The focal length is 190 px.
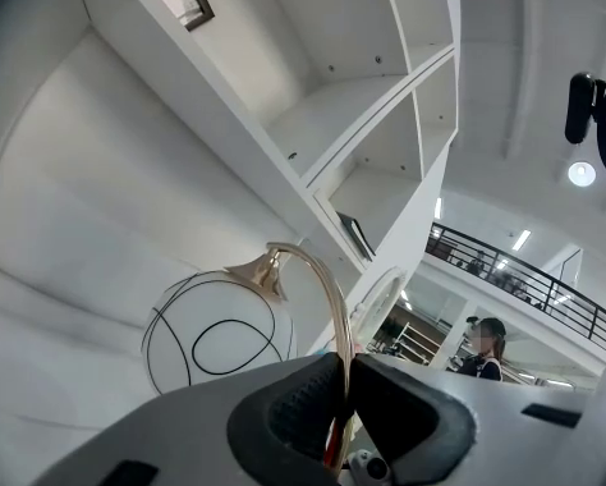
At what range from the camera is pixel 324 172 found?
0.259 m

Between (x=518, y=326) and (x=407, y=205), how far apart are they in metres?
4.246

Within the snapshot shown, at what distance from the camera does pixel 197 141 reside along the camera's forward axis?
353 millimetres

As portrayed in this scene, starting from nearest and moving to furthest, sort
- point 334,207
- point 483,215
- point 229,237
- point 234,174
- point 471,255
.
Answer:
point 234,174
point 229,237
point 334,207
point 471,255
point 483,215

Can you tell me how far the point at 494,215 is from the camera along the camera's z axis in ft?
11.283

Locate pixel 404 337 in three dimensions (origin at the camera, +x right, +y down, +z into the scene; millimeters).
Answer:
(2886, 2763, 4697)

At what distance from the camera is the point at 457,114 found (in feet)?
1.524

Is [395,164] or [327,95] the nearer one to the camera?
[327,95]

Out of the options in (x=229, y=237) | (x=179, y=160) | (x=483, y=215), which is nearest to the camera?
(x=179, y=160)

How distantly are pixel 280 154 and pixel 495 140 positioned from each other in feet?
18.771

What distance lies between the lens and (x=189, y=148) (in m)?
0.350

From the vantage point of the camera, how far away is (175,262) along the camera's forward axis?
419mm

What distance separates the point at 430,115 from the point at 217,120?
2.376ft

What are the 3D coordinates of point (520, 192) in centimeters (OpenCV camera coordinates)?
(501.6, -137.7, 274.6)

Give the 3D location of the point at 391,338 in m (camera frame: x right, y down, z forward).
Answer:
(2.602, 2.899, 4.972)

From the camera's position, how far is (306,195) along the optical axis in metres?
0.258

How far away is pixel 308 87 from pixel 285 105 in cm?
8.1

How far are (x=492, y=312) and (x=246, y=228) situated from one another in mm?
4323

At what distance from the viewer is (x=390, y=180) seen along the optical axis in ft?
1.733

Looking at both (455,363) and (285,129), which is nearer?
(285,129)

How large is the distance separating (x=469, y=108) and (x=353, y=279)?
5596 millimetres

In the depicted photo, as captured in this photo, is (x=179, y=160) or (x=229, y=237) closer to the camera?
(x=179, y=160)

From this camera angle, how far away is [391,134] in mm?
428
